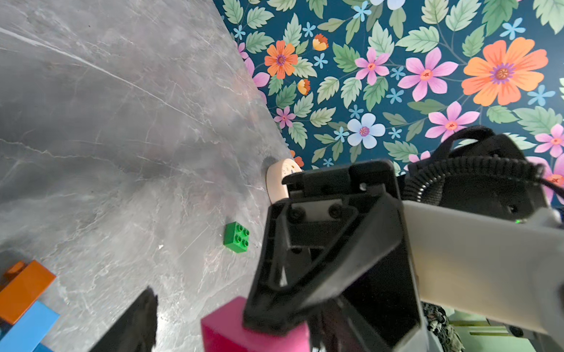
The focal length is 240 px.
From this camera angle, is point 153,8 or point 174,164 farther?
point 153,8

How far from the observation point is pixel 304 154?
753mm

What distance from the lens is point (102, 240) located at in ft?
0.70

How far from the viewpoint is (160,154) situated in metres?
0.30

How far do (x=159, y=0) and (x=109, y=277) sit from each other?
0.42 meters

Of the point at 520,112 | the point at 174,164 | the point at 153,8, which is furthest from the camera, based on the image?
the point at 520,112

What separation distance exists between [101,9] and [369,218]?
394mm

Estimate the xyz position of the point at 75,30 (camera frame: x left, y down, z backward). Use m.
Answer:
(0.240, -0.159, -0.241)

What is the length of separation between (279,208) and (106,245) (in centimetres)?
19.1

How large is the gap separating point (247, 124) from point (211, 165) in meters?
0.17

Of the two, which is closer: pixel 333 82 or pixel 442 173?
pixel 442 173

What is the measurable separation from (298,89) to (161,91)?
41.4 centimetres

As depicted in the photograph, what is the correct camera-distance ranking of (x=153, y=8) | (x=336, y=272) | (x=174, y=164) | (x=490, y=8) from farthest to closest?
(x=490, y=8) → (x=153, y=8) → (x=174, y=164) → (x=336, y=272)

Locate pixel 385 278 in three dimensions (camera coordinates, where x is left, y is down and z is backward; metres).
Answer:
(-0.046, 0.044, -0.124)

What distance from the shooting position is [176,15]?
0.42m

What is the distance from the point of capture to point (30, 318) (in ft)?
0.46

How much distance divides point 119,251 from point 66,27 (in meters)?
0.24

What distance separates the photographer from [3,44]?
0.18 metres

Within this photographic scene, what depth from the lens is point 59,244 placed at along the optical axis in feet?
0.60

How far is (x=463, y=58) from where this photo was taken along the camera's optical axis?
567mm

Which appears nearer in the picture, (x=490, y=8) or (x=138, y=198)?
(x=138, y=198)

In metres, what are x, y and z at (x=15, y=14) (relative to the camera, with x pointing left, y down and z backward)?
(0.261, -0.149, -0.193)

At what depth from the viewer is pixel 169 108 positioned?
0.34 meters
